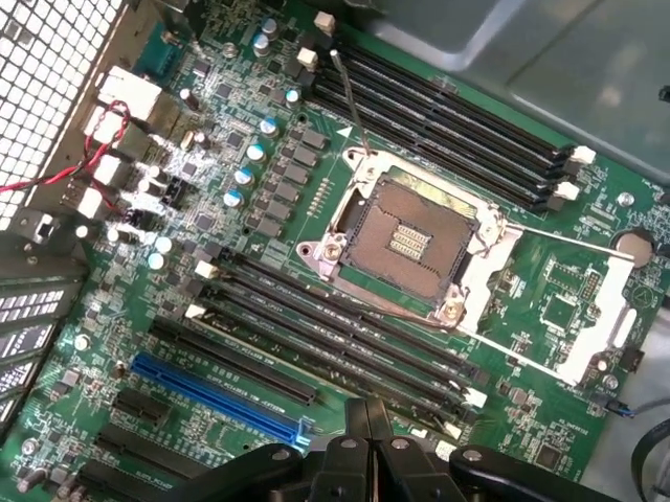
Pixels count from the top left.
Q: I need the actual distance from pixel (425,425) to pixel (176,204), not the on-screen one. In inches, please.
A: Looks like 6.9 inches.
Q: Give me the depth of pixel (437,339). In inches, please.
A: It's 8.7 inches away.
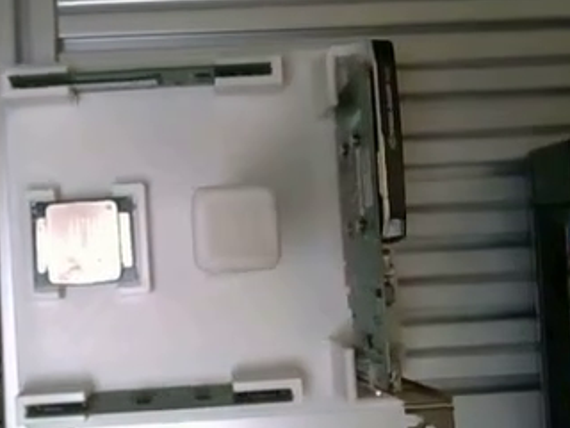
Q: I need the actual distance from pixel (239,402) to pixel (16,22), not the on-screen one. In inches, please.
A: Looks like 9.5 inches.
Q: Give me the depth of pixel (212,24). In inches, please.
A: It's 15.4 inches away.
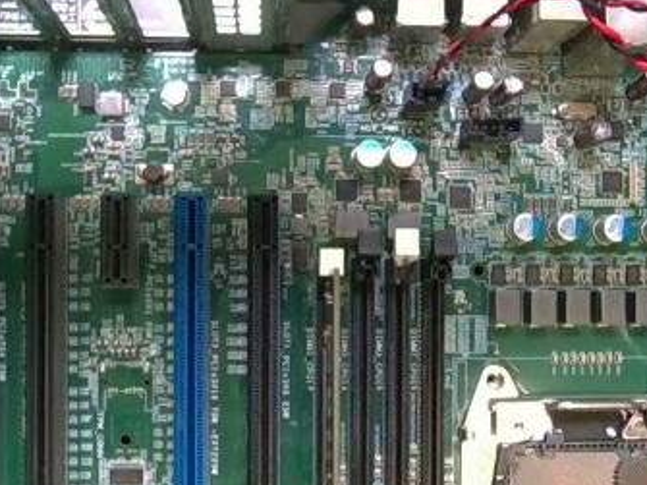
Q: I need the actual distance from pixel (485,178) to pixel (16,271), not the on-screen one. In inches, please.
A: Looks like 5.5 inches.
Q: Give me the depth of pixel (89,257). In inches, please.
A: It's 8.6 inches away.
